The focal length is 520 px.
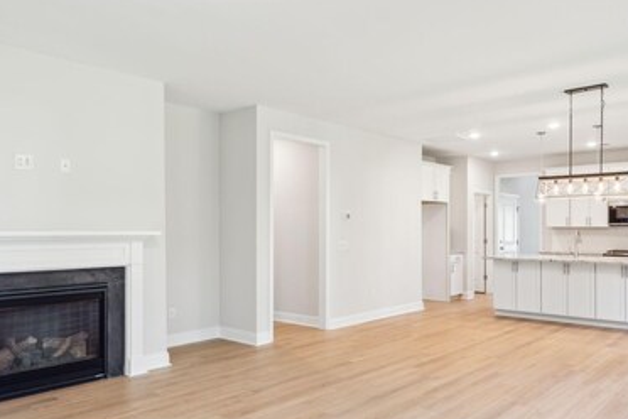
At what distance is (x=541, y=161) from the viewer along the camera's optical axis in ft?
31.7

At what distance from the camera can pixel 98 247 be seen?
4.84m

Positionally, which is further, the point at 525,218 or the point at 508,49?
the point at 525,218

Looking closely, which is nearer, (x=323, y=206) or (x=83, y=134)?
(x=83, y=134)

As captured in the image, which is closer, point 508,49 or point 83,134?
point 508,49

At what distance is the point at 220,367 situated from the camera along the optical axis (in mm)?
5102

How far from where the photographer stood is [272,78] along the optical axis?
507 centimetres

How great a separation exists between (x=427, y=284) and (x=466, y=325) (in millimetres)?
2731

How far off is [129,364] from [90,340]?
0.39m

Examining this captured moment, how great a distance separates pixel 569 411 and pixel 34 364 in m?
4.27

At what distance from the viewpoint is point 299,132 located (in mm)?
6570

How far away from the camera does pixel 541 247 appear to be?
930 centimetres

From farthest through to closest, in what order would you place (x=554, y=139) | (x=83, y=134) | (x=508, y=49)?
(x=554, y=139), (x=83, y=134), (x=508, y=49)

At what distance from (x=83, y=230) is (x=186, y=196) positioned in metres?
1.60

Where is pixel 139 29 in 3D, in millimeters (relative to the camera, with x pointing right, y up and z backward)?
(-1213, 1277, -3982)

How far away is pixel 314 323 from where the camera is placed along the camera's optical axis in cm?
707

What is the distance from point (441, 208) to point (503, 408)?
20.1ft

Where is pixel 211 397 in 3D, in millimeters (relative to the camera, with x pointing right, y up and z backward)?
(-780, -1487, -4181)

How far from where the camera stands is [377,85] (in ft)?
16.9

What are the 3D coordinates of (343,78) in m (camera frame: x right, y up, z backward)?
(0.30, 1.23, -4.96)

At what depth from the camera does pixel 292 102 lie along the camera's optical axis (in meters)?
5.95

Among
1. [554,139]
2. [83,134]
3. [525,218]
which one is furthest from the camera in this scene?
[525,218]

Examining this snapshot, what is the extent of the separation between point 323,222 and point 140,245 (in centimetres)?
244
